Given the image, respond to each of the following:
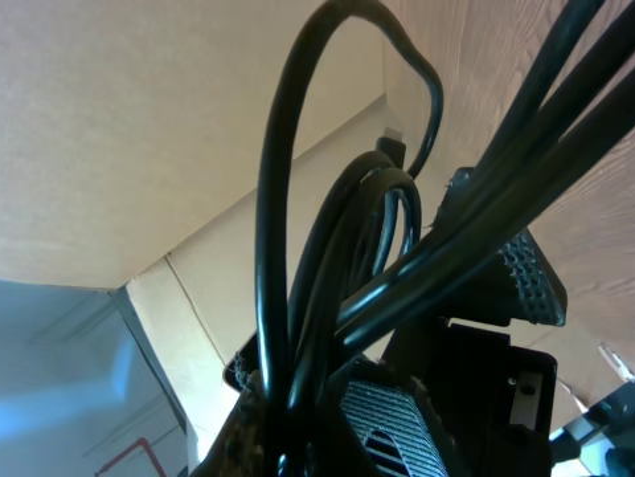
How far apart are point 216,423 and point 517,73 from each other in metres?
0.902

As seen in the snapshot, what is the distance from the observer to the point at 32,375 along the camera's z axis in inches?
117.12

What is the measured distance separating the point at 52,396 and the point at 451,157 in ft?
10.932

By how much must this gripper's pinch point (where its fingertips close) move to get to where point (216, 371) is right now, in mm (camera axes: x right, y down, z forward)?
(-233, 277, 902)

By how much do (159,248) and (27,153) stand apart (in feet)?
1.571

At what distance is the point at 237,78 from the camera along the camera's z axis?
62.1 centimetres

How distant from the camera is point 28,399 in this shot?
2848 mm

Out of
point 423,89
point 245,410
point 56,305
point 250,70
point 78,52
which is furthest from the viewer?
point 56,305

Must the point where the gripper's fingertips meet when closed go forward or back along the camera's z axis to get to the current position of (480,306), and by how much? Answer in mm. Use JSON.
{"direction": "forward", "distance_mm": 100}

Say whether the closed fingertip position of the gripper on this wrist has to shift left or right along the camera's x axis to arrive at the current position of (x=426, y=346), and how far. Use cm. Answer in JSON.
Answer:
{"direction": "right", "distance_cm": 5.2}

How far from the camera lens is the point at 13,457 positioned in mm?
2557

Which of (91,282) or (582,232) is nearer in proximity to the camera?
(582,232)

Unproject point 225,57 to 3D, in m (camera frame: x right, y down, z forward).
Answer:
(-0.124, -0.243, 0.570)

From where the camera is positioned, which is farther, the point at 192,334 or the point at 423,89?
the point at 192,334

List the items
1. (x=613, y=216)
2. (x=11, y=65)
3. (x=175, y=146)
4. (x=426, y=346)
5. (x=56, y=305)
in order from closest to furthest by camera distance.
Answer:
1. (x=426, y=346)
2. (x=11, y=65)
3. (x=613, y=216)
4. (x=175, y=146)
5. (x=56, y=305)

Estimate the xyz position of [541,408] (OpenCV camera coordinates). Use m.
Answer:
(0.088, 0.067, 0.171)

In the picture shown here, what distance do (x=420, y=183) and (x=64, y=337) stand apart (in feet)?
11.442

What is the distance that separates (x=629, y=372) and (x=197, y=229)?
95.6 centimetres

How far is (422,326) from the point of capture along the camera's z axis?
20.0 cm

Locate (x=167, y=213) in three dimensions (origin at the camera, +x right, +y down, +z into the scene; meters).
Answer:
(-0.301, -0.049, 0.848)

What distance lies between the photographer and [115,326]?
137.68 inches

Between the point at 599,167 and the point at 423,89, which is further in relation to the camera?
the point at 423,89

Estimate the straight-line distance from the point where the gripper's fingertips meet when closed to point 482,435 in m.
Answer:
0.100

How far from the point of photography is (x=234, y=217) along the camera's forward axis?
104.0 cm

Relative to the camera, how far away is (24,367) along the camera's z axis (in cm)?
295.9

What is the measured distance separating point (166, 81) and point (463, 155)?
1.766 ft

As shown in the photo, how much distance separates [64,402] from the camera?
121.37 inches
